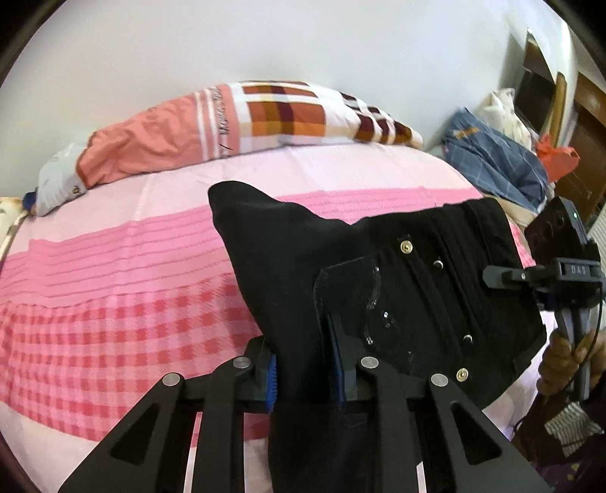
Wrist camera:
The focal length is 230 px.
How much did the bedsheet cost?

The photo can't tell us what the bedsheet cost.

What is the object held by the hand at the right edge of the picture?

It is a black hand-held gripper device.

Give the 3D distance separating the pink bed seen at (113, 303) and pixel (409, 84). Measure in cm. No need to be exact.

93

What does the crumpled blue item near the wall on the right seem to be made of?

It seems to be made of denim or a similar woven fabric.

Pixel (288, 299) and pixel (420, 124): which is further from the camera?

pixel (420, 124)

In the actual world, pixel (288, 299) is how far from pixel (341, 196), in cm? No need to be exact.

29

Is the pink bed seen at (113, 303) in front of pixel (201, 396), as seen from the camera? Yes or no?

no

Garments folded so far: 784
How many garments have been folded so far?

784 garments

